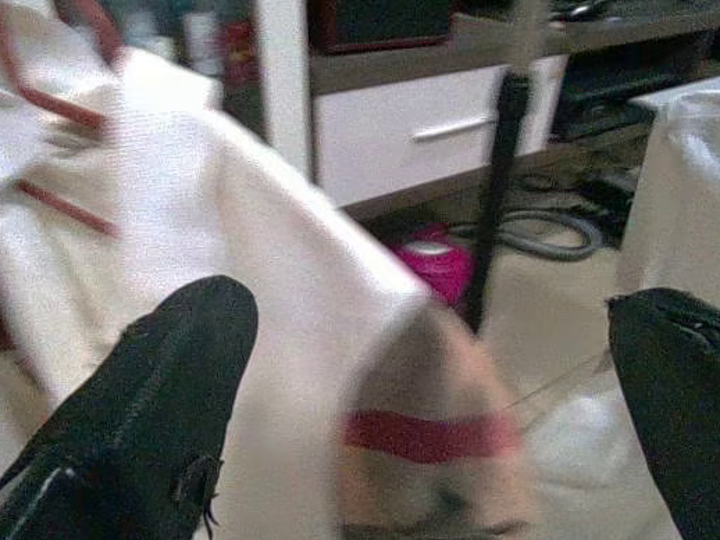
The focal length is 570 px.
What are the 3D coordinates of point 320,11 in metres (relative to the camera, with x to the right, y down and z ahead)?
(-0.059, -0.382, 0.833)

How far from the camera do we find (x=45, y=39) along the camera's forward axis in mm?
235

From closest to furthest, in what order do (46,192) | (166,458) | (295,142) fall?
1. (166,458)
2. (46,192)
3. (295,142)

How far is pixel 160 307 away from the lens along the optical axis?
85 mm

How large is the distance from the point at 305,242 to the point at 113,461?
0.411ft

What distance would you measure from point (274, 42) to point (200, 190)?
624 mm

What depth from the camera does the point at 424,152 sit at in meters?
1.001

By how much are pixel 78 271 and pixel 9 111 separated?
7.3 centimetres

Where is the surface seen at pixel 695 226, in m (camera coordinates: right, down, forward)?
(0.208, -0.027, 0.340)

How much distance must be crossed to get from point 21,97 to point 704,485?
26.9 cm

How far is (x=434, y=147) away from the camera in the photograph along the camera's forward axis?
101.1 centimetres

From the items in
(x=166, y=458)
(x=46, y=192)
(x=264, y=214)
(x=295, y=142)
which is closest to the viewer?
(x=166, y=458)

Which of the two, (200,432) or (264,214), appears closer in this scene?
(200,432)

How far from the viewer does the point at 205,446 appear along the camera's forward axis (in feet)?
0.265

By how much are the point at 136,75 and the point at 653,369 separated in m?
0.188

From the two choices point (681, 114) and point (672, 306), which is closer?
point (672, 306)

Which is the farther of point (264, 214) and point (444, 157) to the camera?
point (444, 157)

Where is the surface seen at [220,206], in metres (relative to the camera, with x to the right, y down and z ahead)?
(-0.049, -0.022, 0.199)

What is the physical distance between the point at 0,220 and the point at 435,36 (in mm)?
814

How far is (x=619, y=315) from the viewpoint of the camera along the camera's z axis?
0.098 m

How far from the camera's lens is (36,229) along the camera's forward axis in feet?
0.852

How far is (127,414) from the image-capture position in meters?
0.063

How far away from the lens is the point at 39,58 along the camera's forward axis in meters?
0.237
